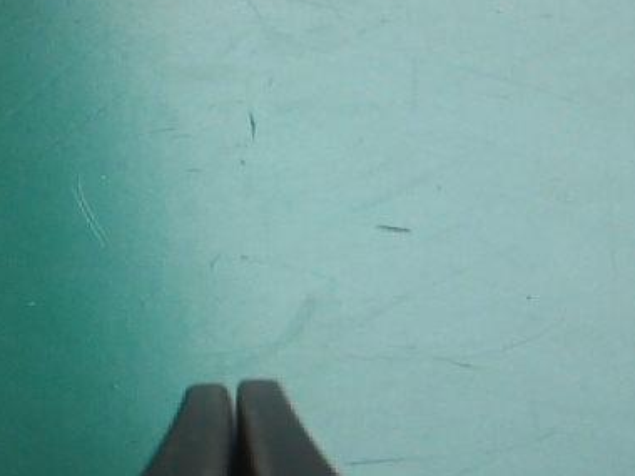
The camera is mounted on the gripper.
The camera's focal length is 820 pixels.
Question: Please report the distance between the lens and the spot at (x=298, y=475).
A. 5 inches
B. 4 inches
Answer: B

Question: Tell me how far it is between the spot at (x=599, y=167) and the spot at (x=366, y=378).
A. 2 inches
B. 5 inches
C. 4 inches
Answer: C

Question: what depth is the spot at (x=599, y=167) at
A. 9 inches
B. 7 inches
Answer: A

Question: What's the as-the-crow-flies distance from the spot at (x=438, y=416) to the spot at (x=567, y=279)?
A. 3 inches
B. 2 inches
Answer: B

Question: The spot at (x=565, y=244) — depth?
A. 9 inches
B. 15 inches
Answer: A

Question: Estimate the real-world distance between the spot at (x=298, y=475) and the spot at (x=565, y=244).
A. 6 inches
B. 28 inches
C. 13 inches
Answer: A

